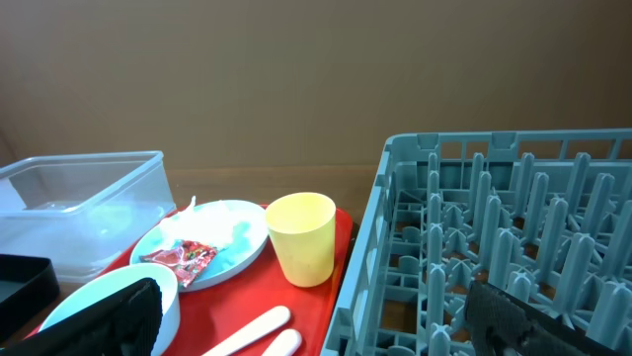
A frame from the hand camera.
Query: If the gripper was sweeping leftward in the camera view to line up with the red wrapper and stopped now, which describes its error, stopped short or overshot?
Result: stopped short
Query: Do you agree or disagree: the gripper isn't to the right of the red wrapper in the wrist camera image.
Result: disagree
